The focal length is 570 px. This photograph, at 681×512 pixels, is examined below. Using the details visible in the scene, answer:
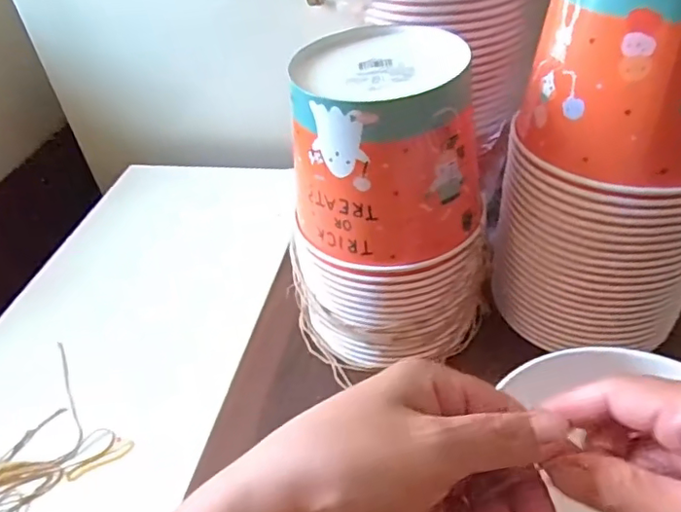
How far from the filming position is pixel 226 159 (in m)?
1.031

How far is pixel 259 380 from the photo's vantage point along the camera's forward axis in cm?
52.2

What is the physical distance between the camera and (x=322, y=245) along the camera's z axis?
459 mm

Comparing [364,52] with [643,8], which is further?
[364,52]

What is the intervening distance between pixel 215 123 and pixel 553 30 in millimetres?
716

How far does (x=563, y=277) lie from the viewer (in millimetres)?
502

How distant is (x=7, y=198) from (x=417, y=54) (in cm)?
89.4

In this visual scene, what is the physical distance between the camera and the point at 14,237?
103.9 cm

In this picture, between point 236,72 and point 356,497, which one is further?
point 236,72

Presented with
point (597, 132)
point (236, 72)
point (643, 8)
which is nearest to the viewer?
point (643, 8)

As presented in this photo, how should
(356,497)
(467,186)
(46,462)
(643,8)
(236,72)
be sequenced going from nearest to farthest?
(356,497), (643,8), (467,186), (46,462), (236,72)

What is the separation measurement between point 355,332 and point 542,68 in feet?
0.830

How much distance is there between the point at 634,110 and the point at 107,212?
2.134ft

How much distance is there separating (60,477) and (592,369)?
1.365 ft

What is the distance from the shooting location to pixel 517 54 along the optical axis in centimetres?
50.4

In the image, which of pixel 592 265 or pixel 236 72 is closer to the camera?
pixel 592 265

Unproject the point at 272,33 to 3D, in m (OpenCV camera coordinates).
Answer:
(-0.113, -0.370, 0.941)

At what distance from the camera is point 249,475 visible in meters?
0.203

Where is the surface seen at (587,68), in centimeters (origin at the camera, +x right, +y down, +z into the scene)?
(15.8, -12.0, 36.3)

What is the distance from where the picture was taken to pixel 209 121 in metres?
0.994

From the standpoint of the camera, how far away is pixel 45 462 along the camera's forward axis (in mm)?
474

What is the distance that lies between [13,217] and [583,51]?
1014 millimetres

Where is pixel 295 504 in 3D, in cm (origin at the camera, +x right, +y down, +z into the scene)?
(-1.6, 8.7, 19.8)
